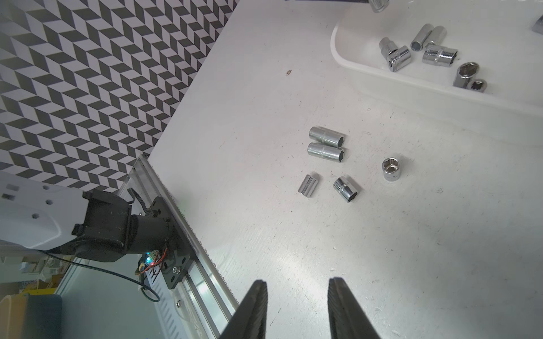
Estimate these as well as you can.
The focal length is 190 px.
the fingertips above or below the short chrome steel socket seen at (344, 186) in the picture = below
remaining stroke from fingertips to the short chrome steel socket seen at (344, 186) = 0.125m
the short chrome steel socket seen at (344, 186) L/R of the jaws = right
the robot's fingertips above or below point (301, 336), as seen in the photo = above
